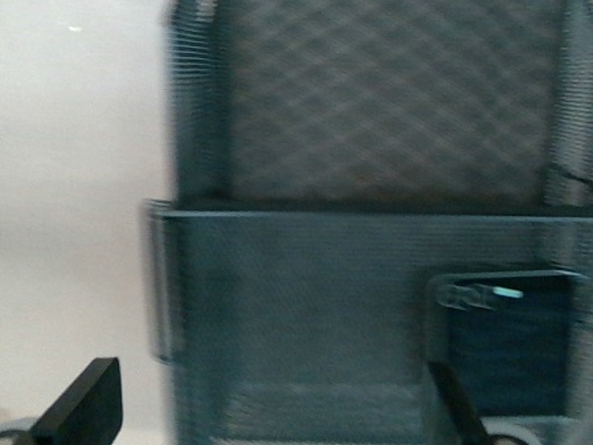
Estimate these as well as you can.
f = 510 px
nearer to lens (pixel column 28, row 56 / the small black phone near column 506, row 346) = the small black phone near column 506, row 346
pixel column 139, row 376 depth estimate = 0.434 metres
pixel column 49, row 217 camera range = 0.402 metres
